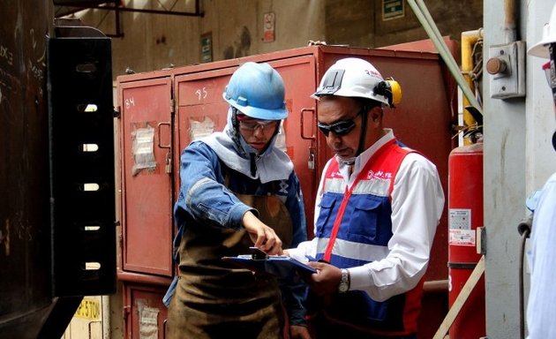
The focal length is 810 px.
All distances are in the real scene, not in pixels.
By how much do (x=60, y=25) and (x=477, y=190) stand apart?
2132 mm

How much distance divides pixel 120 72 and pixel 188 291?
12.6m

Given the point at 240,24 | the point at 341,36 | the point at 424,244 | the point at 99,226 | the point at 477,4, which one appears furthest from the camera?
the point at 240,24

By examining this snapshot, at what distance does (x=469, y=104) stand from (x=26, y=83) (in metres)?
2.84

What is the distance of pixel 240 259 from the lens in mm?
2990

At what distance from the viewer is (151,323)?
5.41 metres

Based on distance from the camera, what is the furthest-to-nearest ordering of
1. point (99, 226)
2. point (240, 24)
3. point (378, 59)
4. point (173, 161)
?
point (240, 24), point (173, 161), point (378, 59), point (99, 226)

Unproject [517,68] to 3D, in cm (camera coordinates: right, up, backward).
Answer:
(93, 39, -316)

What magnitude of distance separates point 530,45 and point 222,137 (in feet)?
4.53

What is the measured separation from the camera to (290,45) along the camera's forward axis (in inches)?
449

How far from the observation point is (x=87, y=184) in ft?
7.06

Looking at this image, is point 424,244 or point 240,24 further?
point 240,24

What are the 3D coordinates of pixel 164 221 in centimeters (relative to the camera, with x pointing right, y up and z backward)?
(-75, -34, -536)

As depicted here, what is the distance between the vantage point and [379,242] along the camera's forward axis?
319 cm

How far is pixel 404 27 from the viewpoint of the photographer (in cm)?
979

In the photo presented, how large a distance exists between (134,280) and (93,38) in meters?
3.59

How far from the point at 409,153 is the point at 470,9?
6237 millimetres

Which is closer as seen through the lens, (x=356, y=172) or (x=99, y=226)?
(x=99, y=226)

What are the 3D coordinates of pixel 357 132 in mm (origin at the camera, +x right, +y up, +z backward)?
(326, 149, -3311)

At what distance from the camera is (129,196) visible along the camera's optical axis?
18.6ft

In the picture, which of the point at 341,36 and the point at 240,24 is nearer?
the point at 341,36

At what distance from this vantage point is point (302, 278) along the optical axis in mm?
3125

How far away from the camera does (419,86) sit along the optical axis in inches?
180
